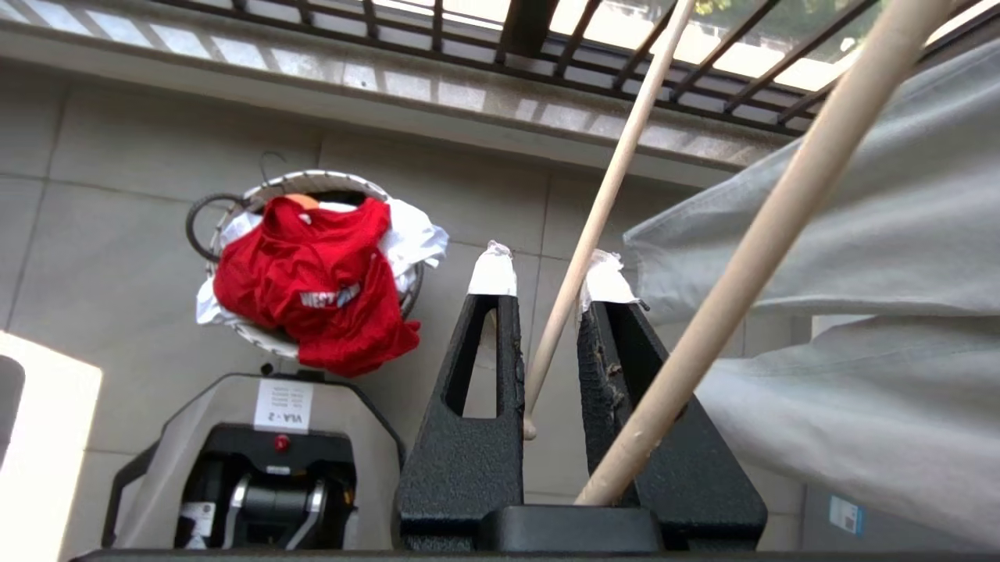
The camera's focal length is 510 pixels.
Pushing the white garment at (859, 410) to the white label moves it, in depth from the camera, farther
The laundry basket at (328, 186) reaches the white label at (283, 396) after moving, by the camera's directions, 10 cm left, 40 cm down and 3 cm forward.
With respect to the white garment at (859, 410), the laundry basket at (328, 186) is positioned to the left in the frame.
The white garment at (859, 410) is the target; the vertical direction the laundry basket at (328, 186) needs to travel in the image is down.
